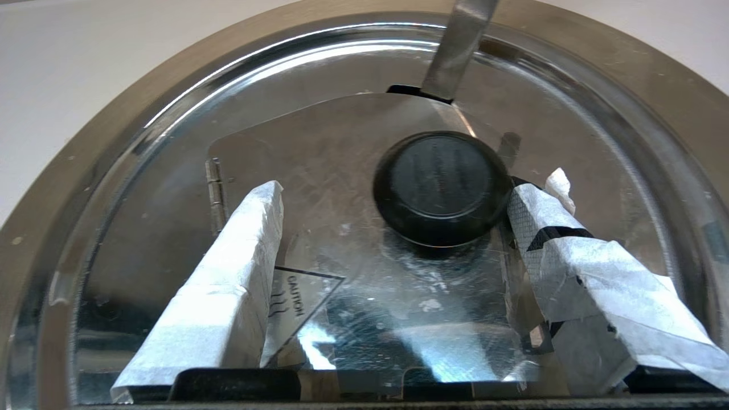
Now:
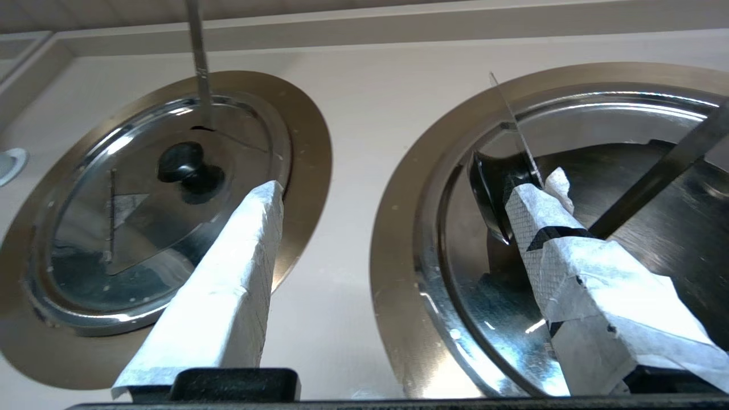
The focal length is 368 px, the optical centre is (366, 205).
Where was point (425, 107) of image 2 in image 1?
[107, 77]
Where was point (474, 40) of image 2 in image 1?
out of view
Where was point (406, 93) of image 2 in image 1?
[87, 60]
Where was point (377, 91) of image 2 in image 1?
[46, 61]
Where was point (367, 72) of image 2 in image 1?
[40, 35]
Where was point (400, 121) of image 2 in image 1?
[64, 101]
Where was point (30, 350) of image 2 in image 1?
out of view
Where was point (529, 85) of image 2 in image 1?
[245, 29]
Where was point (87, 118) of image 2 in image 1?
out of view
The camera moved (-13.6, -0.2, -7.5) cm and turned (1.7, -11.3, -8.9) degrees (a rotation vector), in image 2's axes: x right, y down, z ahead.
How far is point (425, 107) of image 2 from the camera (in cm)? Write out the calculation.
Match in image 1: (107, 77)
Lens distortion: small
Without the rotation = (107, 77) rotated by (-1.7, 11.3, 8.9) degrees = (224, 72)
Disparity in x = 224 - 425 = -201 px
Pixels from centre = 224 - 366 = -142 px
Depth = (focal length · move right - pixels from centre · move ahead) / disparity = (368 · (-13.6) - (-142) · (-7.5)) / (-201) = (-5004.8 - 1065) / (-201) = -6069.8 / (-201) = 30.2 cm
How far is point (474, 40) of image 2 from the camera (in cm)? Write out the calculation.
Match in image 1: out of view, so can't triangulate
Depth by eye ≈ 33.0 cm
